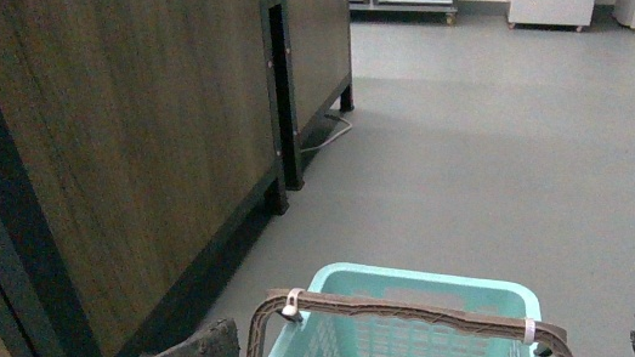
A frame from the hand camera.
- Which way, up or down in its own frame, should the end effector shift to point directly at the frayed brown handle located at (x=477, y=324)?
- down
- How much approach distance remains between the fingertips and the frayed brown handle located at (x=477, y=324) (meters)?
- 0.23 meters
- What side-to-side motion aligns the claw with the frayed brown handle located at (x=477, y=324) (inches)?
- right 3 inches
